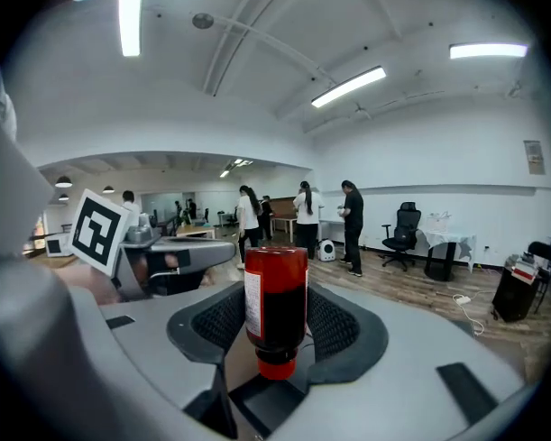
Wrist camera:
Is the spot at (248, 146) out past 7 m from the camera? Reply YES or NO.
NO
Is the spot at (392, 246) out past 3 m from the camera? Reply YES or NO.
NO
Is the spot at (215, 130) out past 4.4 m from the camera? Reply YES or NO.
NO
